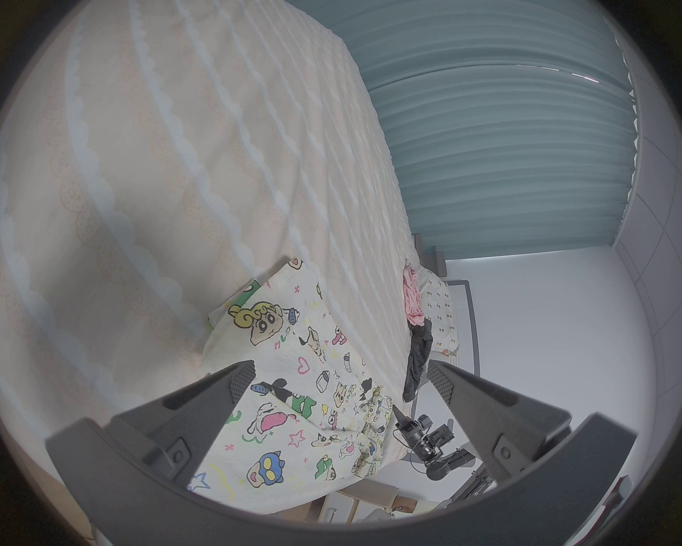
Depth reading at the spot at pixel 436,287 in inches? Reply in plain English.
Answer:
Depth: 54.3 in.
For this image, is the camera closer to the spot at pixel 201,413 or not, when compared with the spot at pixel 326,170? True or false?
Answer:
True
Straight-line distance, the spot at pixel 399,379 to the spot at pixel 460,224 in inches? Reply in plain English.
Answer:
The distance is about 57.5 in.
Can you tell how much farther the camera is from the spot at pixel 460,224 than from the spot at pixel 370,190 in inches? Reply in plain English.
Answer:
About 37.5 in.
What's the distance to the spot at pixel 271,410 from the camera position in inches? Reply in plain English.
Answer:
5.7 in from the camera.
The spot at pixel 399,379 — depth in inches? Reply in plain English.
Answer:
Looks like 28.1 in.
